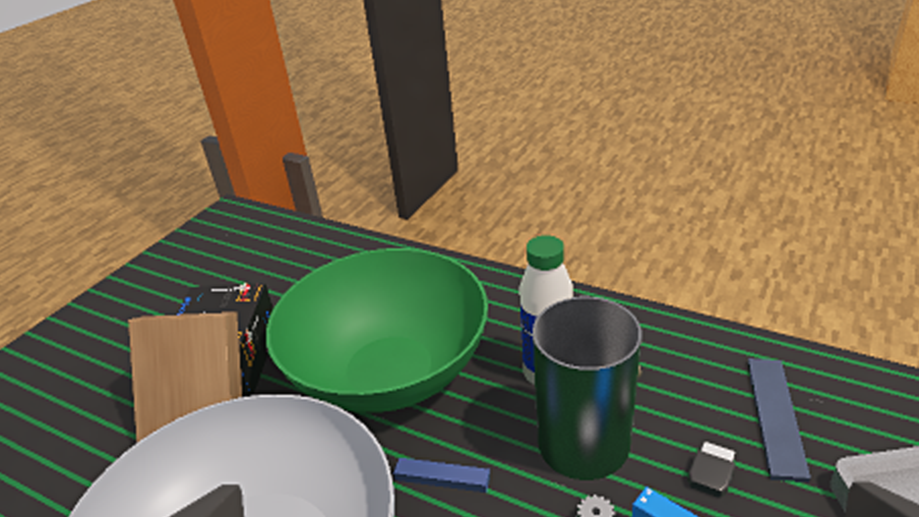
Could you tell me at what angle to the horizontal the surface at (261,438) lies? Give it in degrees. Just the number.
48
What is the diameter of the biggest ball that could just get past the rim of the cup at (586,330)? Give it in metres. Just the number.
0.07
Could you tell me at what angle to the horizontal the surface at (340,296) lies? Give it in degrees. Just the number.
59
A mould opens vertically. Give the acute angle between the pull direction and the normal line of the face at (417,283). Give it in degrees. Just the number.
60
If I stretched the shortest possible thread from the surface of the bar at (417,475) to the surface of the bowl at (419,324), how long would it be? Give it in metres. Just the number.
0.04
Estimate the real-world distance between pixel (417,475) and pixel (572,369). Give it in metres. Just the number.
0.16
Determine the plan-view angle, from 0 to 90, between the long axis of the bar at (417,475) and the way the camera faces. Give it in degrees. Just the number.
73
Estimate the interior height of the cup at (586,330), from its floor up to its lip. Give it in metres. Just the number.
0.11
